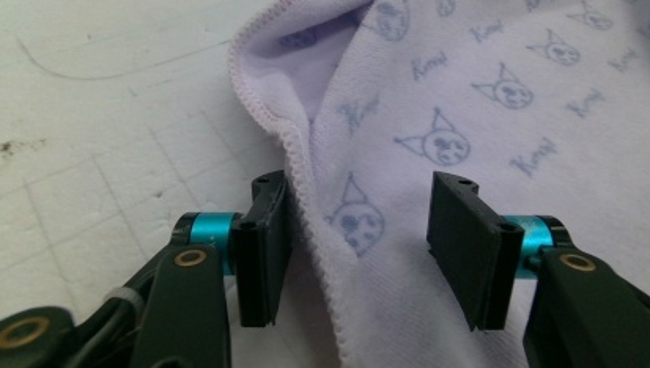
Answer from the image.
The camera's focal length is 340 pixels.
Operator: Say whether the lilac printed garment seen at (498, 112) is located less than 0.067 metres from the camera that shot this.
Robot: No
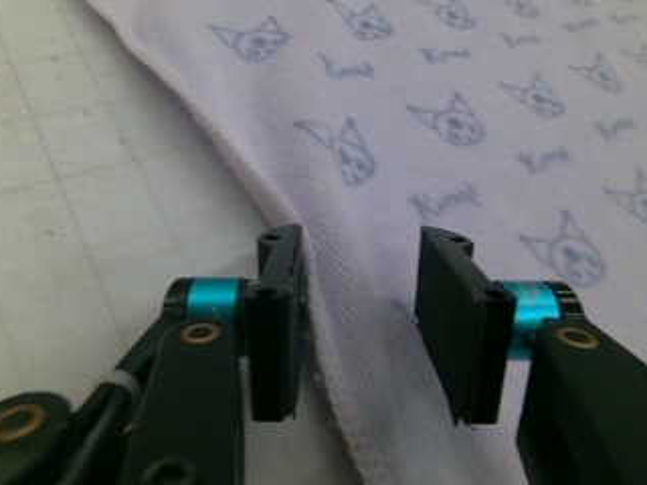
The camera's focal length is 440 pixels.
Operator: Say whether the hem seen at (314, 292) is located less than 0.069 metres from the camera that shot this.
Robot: No
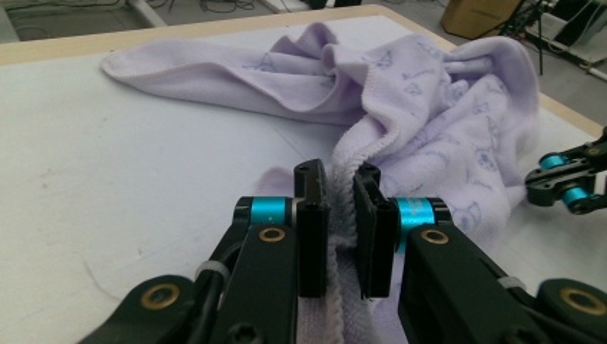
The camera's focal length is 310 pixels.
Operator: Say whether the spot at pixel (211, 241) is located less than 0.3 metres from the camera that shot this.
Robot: Yes
